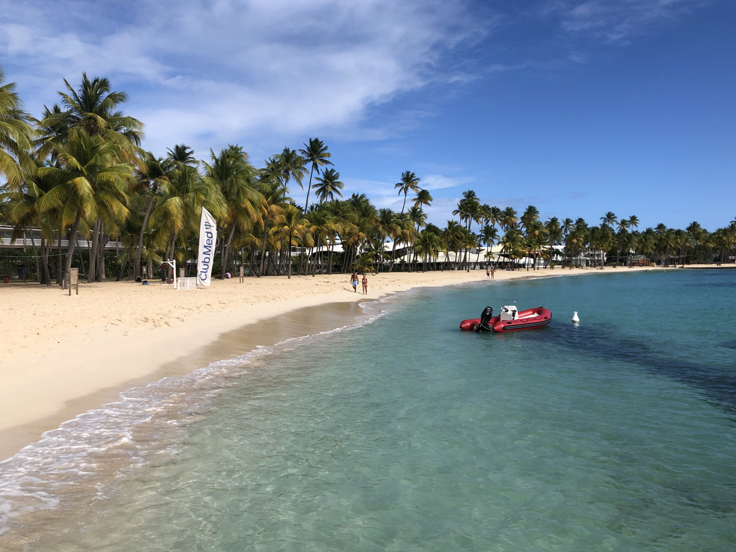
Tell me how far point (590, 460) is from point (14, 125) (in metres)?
27.8

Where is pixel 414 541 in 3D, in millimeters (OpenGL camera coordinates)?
(493, -2791, -4748)

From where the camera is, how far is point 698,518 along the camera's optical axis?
5309 millimetres

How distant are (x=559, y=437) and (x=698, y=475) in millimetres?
1920

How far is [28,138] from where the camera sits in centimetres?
2245

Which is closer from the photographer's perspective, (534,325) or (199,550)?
(199,550)

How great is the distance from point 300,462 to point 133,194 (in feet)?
110

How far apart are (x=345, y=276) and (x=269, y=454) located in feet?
152

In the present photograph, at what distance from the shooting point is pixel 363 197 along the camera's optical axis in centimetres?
6533

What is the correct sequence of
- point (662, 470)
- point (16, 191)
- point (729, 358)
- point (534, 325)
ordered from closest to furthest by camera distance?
point (662, 470) → point (729, 358) → point (534, 325) → point (16, 191)

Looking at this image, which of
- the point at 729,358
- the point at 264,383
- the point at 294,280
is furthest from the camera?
the point at 294,280

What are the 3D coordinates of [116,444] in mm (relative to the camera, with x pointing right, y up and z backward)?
(-3668, -2448, -6595)

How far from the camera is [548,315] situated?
20.7m

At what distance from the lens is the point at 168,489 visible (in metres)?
5.46

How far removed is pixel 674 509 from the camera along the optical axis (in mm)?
5521

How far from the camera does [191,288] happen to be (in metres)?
27.9

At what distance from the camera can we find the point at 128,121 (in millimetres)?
31446

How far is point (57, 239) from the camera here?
3762 cm

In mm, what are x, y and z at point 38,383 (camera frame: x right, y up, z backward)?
(-6022, -1960, -8273)

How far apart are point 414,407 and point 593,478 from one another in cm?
350

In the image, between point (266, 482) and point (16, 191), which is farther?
point (16, 191)

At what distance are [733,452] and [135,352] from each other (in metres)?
12.5

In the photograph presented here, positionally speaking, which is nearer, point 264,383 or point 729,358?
point 264,383
